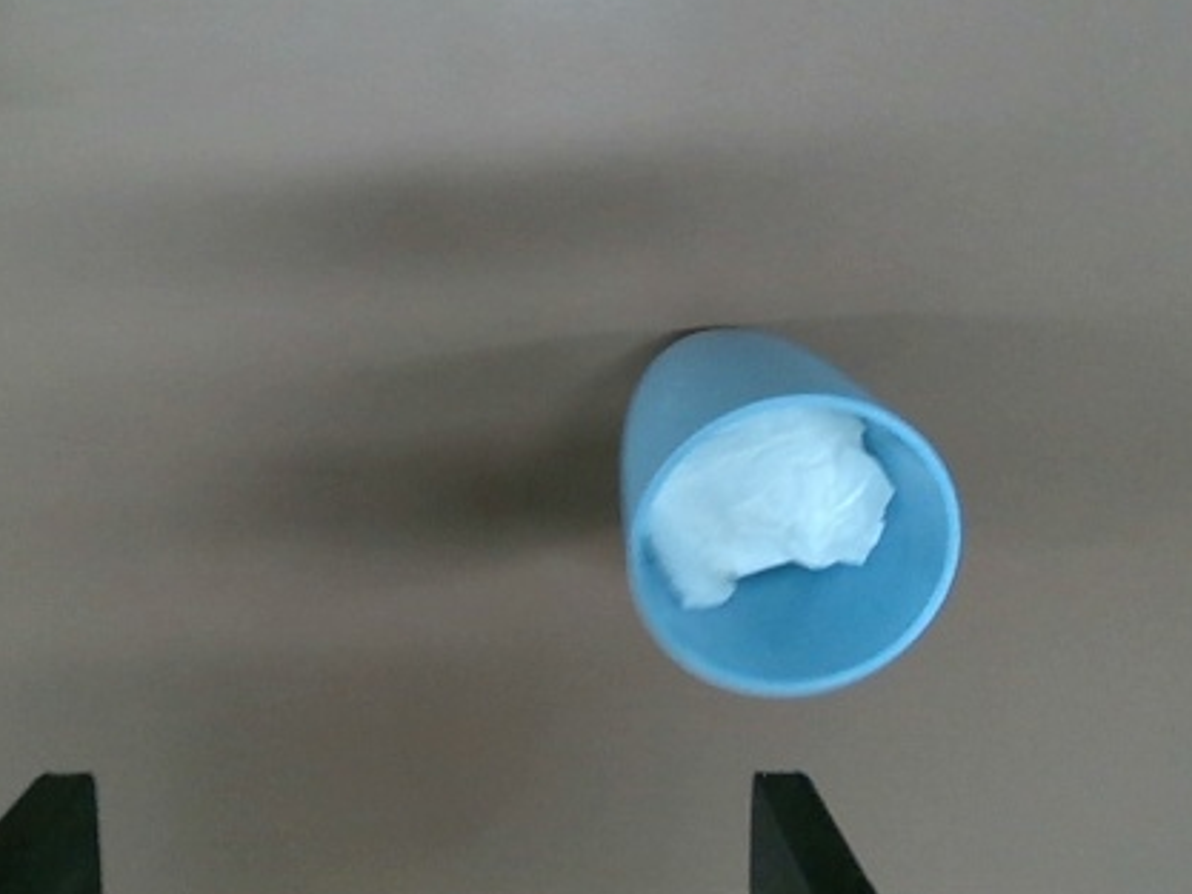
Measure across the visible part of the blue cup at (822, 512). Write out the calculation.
Real size: about 8.1 cm
Opposite edges: (624, 512), (959, 512)
Size in pixels = 959 - 624 = 335 px
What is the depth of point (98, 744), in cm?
39.9
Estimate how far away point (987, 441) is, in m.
0.366
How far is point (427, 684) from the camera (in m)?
0.392
